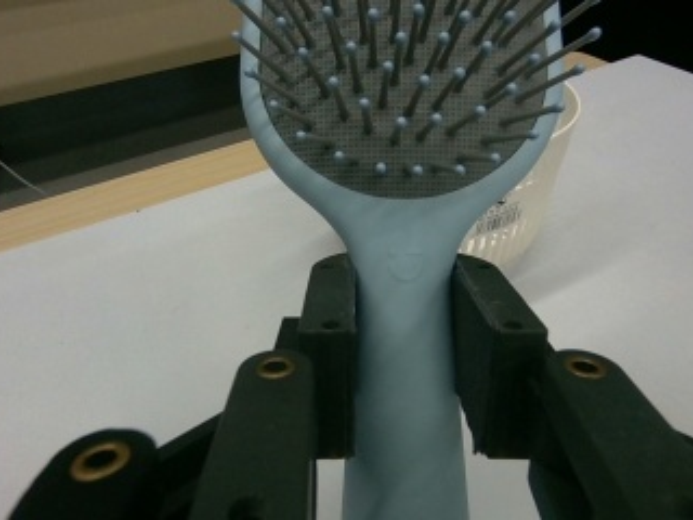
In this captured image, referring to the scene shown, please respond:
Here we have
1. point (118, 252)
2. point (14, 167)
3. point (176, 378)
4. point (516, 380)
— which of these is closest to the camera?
point (516, 380)

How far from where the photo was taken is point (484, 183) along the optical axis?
8.7cm

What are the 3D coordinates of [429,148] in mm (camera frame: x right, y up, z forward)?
(16, 21, 86)

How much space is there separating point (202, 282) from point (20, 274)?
0.135 metres

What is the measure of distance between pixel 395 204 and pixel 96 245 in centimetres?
33.4

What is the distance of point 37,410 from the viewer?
0.868 feet

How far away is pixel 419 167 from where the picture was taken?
86 mm

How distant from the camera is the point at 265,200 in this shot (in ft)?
1.273

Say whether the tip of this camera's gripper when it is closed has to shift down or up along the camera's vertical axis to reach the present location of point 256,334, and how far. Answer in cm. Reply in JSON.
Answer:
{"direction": "down", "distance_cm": 4.0}

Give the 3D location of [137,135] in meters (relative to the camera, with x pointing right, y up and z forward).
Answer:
(-0.843, 0.504, 1.912)

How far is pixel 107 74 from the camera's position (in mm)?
1455

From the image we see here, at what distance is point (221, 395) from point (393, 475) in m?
0.197

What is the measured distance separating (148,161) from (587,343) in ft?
5.827

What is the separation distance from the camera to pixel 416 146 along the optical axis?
0.086m

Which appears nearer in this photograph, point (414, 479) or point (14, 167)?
point (414, 479)

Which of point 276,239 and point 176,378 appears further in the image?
point 276,239

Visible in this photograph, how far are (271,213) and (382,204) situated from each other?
297mm

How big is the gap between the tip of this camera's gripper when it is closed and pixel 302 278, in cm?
21.6

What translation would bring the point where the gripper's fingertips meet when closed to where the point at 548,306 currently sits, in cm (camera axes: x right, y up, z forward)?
(11.7, -2.4, 18.6)

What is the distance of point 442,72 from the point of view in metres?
0.085

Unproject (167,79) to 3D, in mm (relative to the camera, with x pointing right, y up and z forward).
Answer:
(-872, 886, 2309)

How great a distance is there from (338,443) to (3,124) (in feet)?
8.209

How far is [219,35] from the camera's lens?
1540 mm

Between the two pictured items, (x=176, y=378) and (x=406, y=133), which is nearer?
(x=406, y=133)

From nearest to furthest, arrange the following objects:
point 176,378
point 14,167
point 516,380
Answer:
point 516,380 → point 176,378 → point 14,167

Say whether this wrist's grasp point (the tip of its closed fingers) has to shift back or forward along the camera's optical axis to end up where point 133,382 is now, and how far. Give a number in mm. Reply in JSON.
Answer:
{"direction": "forward", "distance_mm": 161}

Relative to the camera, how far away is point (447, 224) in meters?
0.088
